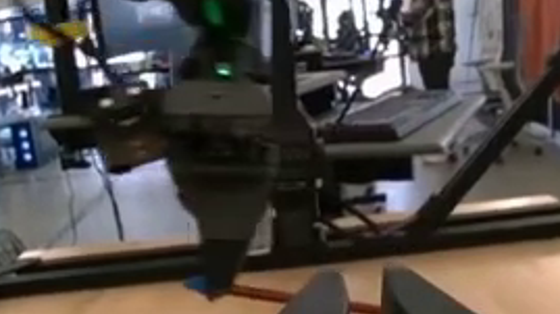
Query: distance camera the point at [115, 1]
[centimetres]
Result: 127.8 centimetres.
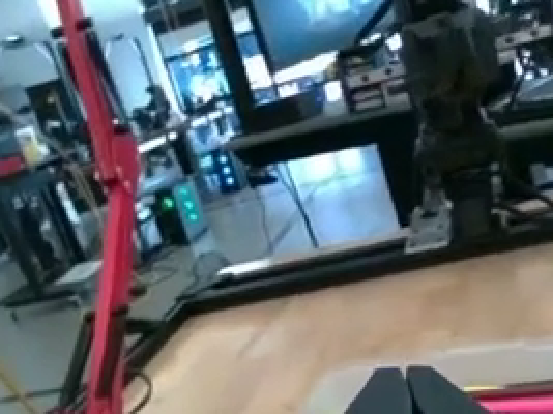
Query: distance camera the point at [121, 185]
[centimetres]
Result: 52.2 centimetres.
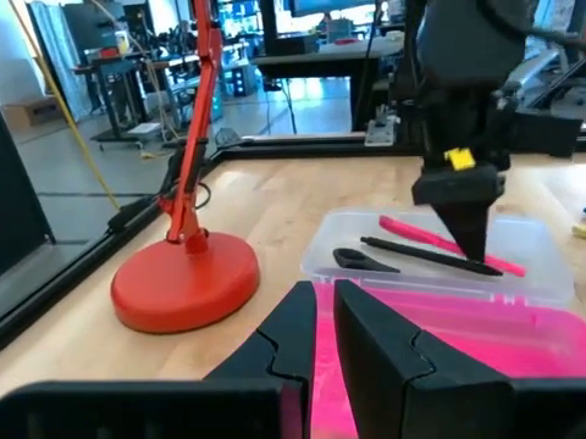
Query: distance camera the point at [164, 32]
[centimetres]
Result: 464.8 centimetres.
